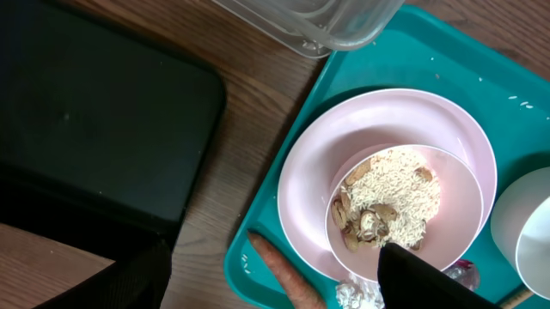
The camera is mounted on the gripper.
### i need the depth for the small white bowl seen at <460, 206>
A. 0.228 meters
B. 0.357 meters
A

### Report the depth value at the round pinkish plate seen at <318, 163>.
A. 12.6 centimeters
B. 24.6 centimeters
B

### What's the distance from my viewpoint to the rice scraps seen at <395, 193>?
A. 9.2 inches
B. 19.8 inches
A

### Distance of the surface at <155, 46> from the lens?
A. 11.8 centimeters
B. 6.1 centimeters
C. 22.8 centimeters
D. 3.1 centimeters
C

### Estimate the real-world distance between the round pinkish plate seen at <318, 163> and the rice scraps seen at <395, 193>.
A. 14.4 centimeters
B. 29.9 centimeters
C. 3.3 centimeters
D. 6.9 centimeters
D

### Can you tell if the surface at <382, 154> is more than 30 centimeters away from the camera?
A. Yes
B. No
B

